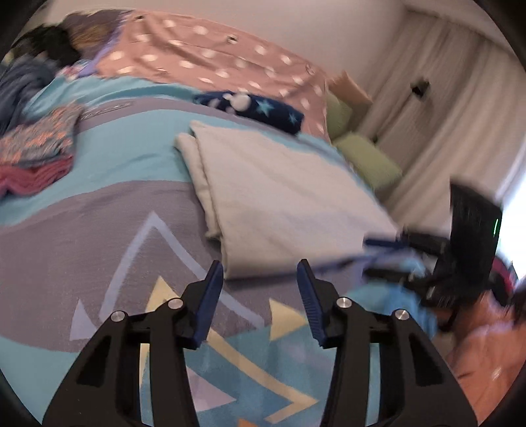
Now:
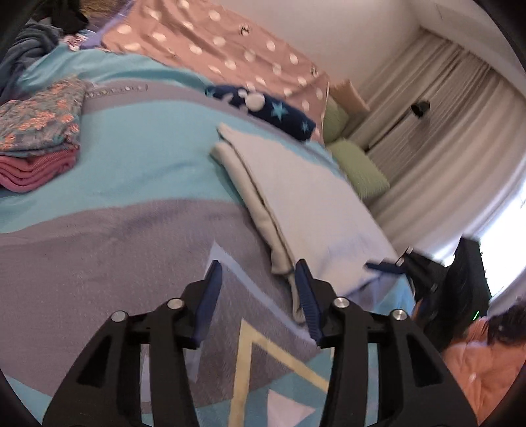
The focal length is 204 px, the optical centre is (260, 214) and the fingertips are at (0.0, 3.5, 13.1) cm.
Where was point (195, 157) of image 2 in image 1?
[161, 150]
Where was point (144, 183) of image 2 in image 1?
[113, 173]
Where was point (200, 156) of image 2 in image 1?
[166, 149]
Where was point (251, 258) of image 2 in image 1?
[186, 226]
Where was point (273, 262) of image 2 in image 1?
[207, 228]
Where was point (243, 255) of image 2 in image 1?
[177, 222]
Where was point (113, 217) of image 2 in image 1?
[86, 199]
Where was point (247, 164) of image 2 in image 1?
[202, 149]
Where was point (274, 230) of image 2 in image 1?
[209, 197]
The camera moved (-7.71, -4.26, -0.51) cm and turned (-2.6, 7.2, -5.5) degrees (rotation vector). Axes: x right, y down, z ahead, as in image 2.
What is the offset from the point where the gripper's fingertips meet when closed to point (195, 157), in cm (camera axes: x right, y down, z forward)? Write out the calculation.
Same point in image 1: (161, 150)
Lens distortion: too large to triangulate
Depth ~ 21.6 cm
Right of the camera ~ -7.4 cm
Down from the camera ~ -6.5 cm
From the fingertips = (right, down, depth) - fingertips = (-7.4, -6.5, 21.6) - (0.0, 3.5, 13.1) = (-7.4, -10.0, 8.5) cm
If I closed now, would that point be between the fingertips? no
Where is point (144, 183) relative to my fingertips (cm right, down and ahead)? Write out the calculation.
Same point in image 1: (113, 173)
Lens distortion: too large to triangulate
Depth ~ 16.3 cm
Right of the camera ~ -10.7 cm
Down from the camera ~ -2.8 cm
From the fingertips = (right, down, depth) - fingertips = (-10.7, -2.8, 16.3) - (0.0, 3.5, 13.1) = (-10.7, -6.3, 3.2) cm
If I closed now, would that point be between the fingertips? no
